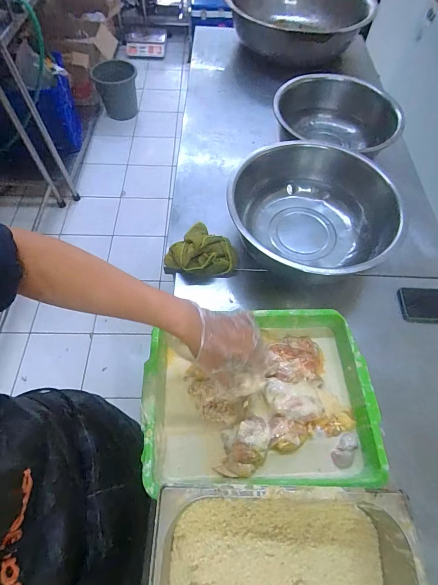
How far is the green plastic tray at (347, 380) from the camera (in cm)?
50.6
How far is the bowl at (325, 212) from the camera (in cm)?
72.1
